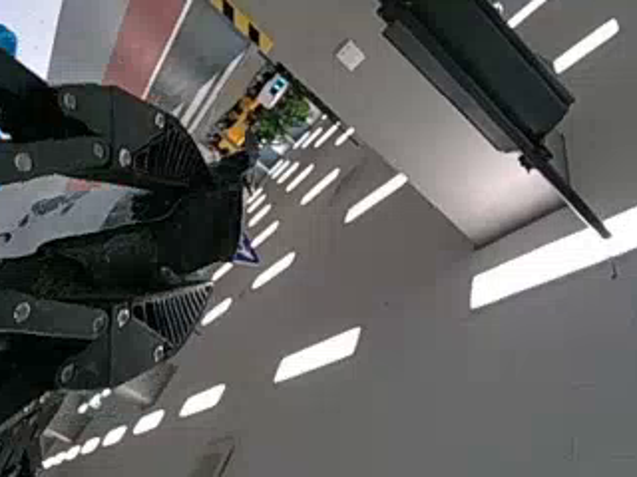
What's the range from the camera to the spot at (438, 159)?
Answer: 8.6 feet
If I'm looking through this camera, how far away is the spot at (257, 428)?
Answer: 11.6 feet
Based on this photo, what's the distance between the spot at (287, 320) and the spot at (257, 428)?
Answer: 4.2 feet
